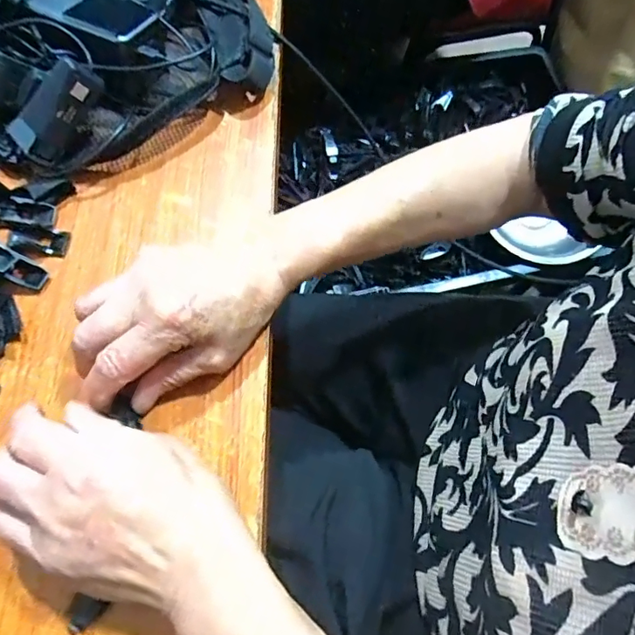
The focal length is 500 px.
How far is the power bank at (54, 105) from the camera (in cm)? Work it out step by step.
Opposite edges: (89, 68), (24, 155)
True size ≈ 7.8 cm
Size in the image = √((89 - 24)² + (155 - 68)²) = 109 px
Depth = focal length · true size / size in the image = 500 · 7.8 / 109 = 35.8 cm
